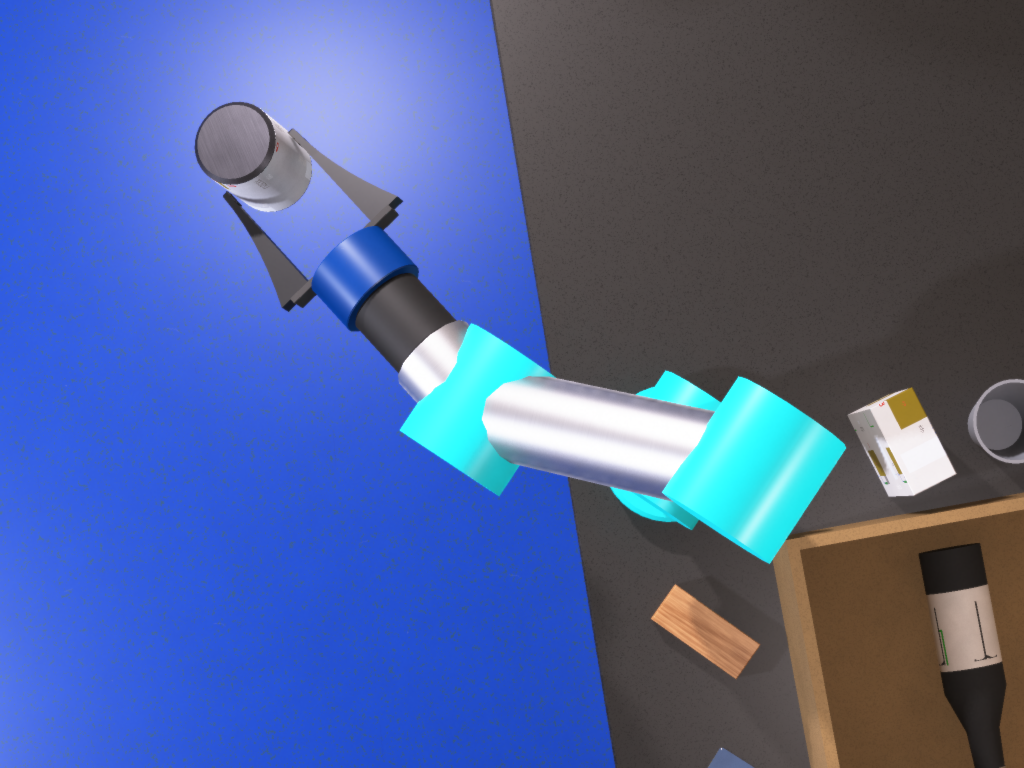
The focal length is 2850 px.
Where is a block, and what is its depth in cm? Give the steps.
Position in the image: (705, 631)
Opposite edges: (663, 601), (747, 661)
Span in the image = √((747 - 663)² + (661 - 601)²) = 103 px
Actual span ≈ 10.0 cm
Distance = focal length × actual span / span in the image = 2850 × 10.0 / 103 = 276.7 cm
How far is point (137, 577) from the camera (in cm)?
370.2
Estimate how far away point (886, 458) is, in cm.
266.4
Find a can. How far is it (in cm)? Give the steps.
Position in the image: (252, 157)
Opposite edges: (229, 191), (278, 123)
Span in the image = √((278 - 229)² + (191 - 123)²) = 84 px
Actual span ≈ 7.3 cm
Distance = focal length × actual span / span in the image = 2850 × 7.3 / 84 = 247.7 cm
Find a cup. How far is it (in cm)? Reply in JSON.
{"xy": [1000, 421], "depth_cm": 278.0}
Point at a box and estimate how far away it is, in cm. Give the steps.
Position in the image: (902, 444)
Opposite edges: (878, 399), (924, 489)
Span in the image = √((924 - 878)² + (489 - 399)²) = 101 px
Actual span ≈ 9.2 cm
Distance = focal length × actual span / span in the image = 2850 × 9.2 / 101 = 259.6 cm
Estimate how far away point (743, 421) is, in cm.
219.7
